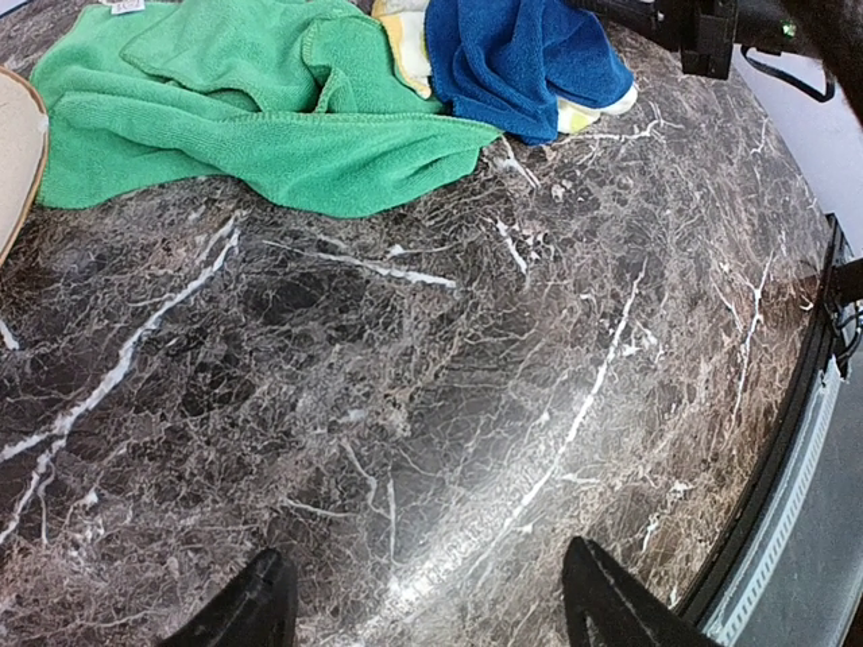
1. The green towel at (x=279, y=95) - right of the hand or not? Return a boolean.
false
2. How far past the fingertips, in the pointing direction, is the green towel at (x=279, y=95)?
The green towel at (x=279, y=95): 190 mm.
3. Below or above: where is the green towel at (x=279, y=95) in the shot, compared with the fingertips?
In the shot, the green towel at (x=279, y=95) is above the fingertips.
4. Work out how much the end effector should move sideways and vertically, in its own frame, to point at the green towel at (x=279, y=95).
It's 80 mm left and 111 mm up.
